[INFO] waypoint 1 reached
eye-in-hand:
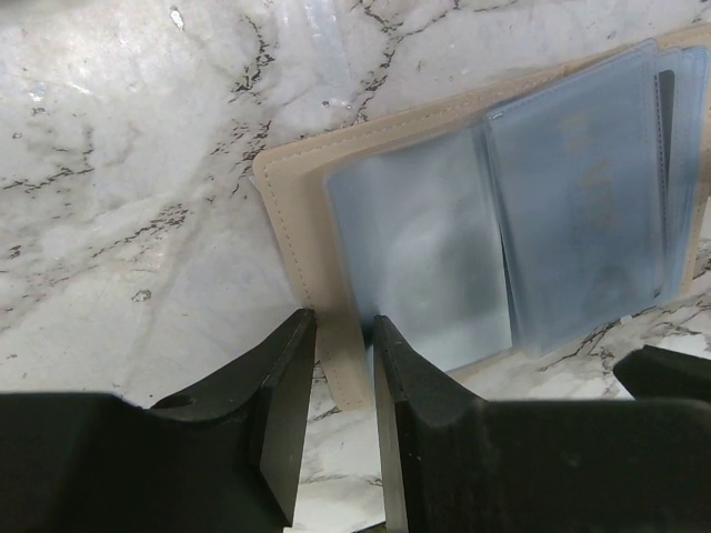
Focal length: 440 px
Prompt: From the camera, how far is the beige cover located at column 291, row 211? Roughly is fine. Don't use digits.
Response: fourteen centimetres

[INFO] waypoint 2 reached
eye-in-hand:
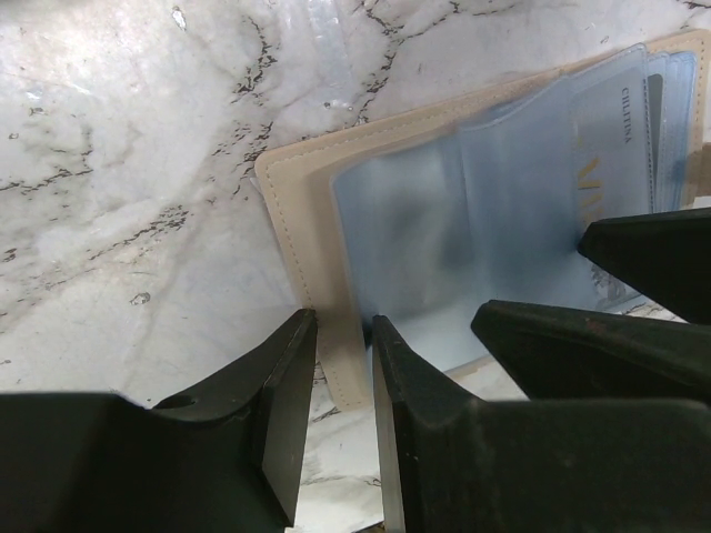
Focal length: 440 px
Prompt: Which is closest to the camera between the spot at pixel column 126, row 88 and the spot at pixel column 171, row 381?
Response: the spot at pixel column 126, row 88

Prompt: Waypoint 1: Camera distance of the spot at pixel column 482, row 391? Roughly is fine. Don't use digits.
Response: nineteen centimetres

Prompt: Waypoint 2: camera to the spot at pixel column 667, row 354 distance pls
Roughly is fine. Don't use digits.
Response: eight centimetres

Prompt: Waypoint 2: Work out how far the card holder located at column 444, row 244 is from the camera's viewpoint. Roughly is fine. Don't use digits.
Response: fifteen centimetres

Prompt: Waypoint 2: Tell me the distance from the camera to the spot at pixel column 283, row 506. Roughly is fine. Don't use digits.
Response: ten centimetres

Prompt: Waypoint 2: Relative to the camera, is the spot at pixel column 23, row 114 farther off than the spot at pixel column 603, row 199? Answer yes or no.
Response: no

